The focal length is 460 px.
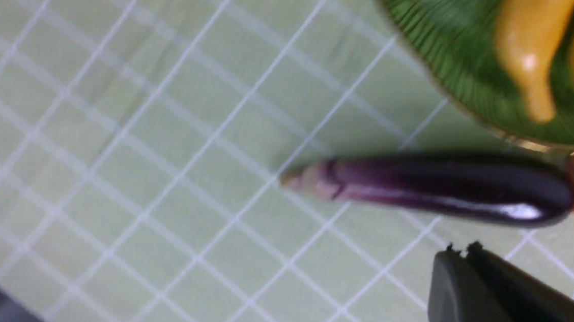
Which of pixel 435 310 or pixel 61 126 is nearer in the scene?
pixel 435 310

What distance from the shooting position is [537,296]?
0.287 feet

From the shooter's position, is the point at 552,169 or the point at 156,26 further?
the point at 156,26

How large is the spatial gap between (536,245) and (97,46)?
313mm

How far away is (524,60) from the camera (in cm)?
23.0

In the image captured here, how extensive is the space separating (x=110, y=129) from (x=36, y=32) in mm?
82

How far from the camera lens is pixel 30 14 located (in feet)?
1.031

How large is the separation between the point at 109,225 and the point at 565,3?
0.974ft

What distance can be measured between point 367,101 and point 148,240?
6.92 inches

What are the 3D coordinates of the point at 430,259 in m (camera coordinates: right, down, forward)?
(0.093, 0.064, 0.301)

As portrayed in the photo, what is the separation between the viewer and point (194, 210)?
0.314 meters

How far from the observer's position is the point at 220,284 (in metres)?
0.317

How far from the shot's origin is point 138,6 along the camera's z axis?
1.006 ft

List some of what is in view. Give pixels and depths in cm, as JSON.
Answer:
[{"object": "eggplant", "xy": [445, 189], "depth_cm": 26.1}]

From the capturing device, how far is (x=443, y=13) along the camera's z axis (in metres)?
0.283

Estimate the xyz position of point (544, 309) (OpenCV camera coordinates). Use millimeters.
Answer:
(46, 27, 83)

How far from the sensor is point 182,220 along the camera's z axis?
315mm
